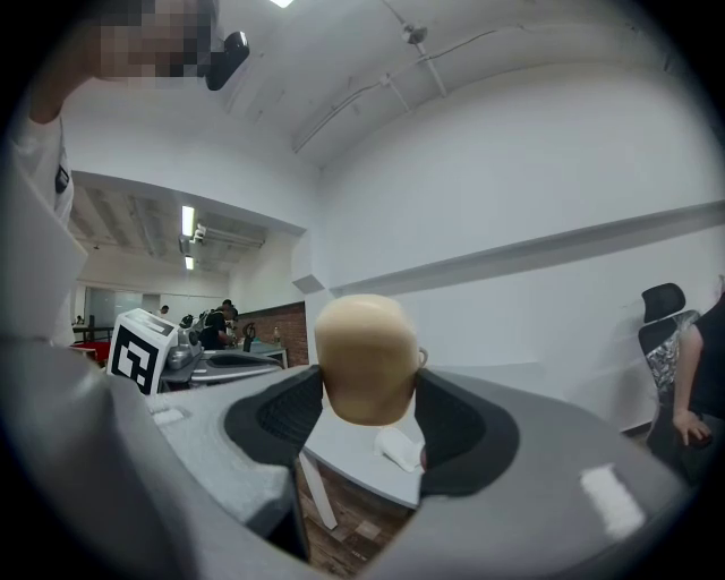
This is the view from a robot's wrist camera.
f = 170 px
<question>Is it the spot at (347,130) or the spot at (252,170) that's farther from the camera?</question>
<answer>the spot at (347,130)</answer>
<question>For this image, determine the depth of the spot at (420,248).</question>
<answer>1051 mm</answer>
<question>Please report the distance between the lens and the spot at (409,423).</question>
<answer>513 mm</answer>
<question>So how far away from us is the spot at (235,175) in this picture?</question>
<answer>1037 mm</answer>
<question>Estimate, in the real 3D scene, the distance from the spot at (466,326) to the spot at (420,248).</question>
<answer>575 mm</answer>
